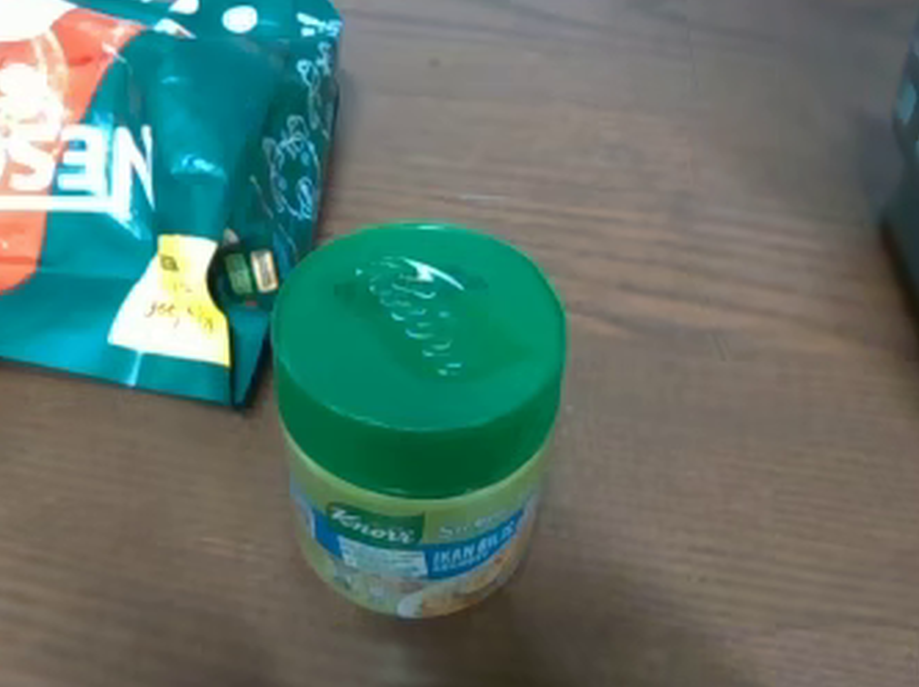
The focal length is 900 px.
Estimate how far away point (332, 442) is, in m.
0.189
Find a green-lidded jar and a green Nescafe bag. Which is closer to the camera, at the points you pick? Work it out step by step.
Green-lidded jar: at (418, 315), depth ≈ 19.9 cm
Green Nescafe bag: at (12, 186), depth ≈ 29.1 cm
Comparison: 19.9 < 29.1
Answer: green-lidded jar
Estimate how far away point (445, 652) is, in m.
0.230
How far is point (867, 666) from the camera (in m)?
0.224
